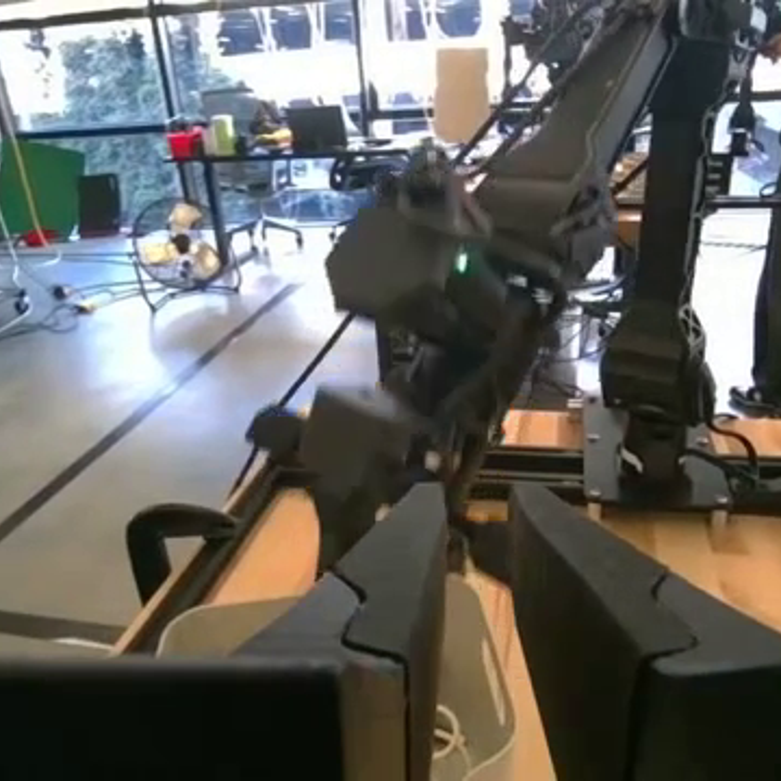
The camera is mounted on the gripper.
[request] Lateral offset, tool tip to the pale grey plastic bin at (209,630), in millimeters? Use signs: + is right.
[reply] -139
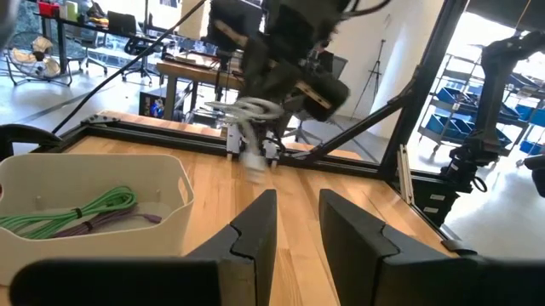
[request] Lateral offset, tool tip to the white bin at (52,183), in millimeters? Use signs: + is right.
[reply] -294
